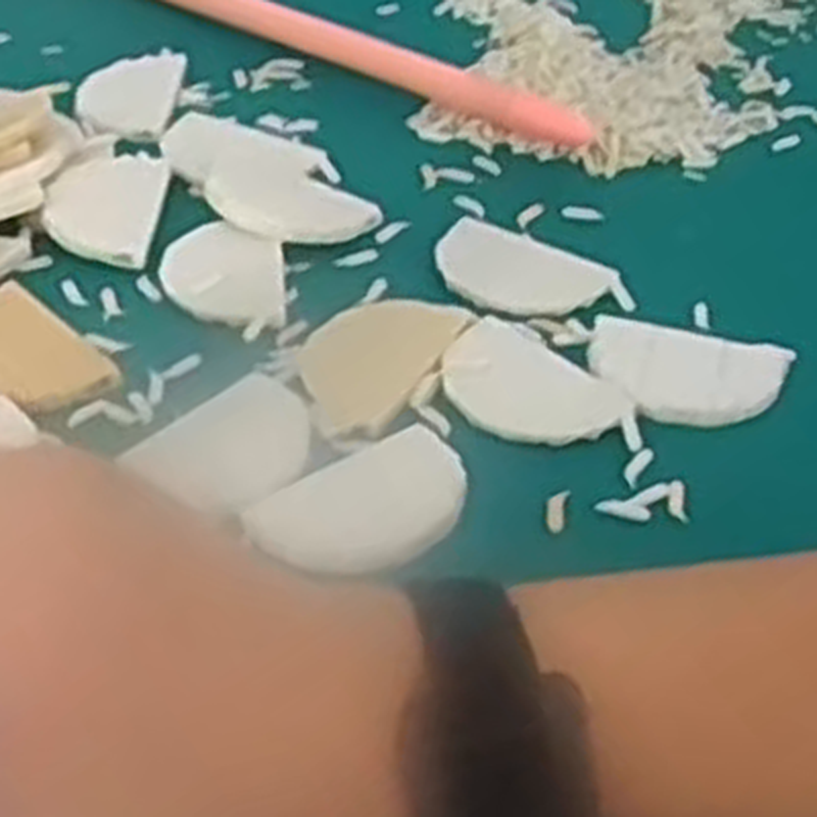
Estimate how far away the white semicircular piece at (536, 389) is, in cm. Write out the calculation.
Edge pixels: (452, 343), (596, 437)
Physical size ≈ 5.8 cm
Size in pixels = sqrt((596 - 452)^2 + (437 - 343)^2) = 172 px
Focal length ≈ 1370 px
Distance = focal length * physical size / size in pixels = 1370 * 5.8 / 172 = 46.2 cm
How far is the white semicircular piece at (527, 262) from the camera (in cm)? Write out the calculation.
Edge pixels: (440, 238), (611, 291)
Physical size ≈ 6.7 cm
Size in pixels = sqrt((611 - 440)^2 + (291 - 238)^2) = 179 px
Distance = focal length * physical size / size in pixels = 1370 * 6.7 / 179 = 51.3 cm
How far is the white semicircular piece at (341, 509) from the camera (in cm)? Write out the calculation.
Edge pixels: (261, 549), (457, 453)
Physical size ≈ 6.7 cm
Size in pixels = sqrt((457 - 261)^2 + (549 - 453)^2) = 218 px
Distance = focal length * physical size / size in pixels = 1370 * 6.7 / 218 = 42.1 cm
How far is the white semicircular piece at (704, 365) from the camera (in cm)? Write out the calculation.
Edge pixels: (587, 360), (779, 395)
Physical size ≈ 6.7 cm
Size in pixels = sqrt((779 - 587)^2 + (395 - 360)^2) = 195 px
Distance = focal length * physical size / size in pixels = 1370 * 6.7 / 195 = 47.1 cm
